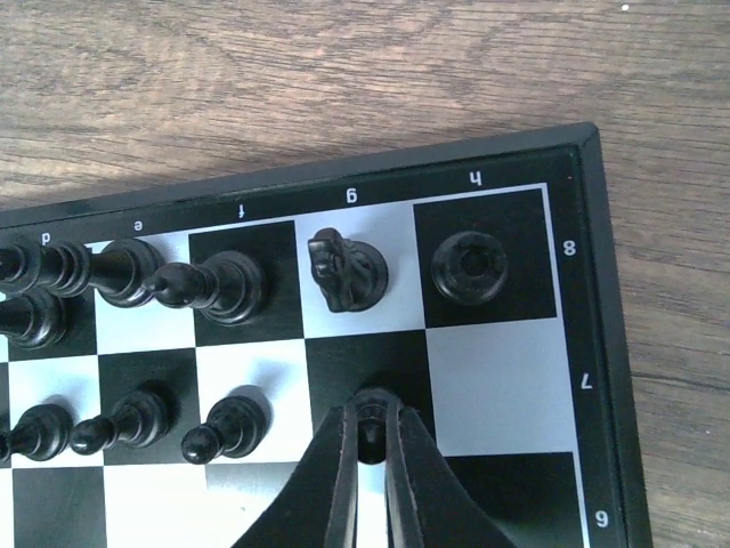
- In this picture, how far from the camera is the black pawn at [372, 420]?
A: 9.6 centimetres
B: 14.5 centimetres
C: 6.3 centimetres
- A
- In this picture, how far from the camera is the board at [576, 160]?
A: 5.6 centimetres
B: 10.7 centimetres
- B
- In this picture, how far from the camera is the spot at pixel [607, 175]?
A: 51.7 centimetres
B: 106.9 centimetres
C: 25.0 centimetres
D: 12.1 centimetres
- D
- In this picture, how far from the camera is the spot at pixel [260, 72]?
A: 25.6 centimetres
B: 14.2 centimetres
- B
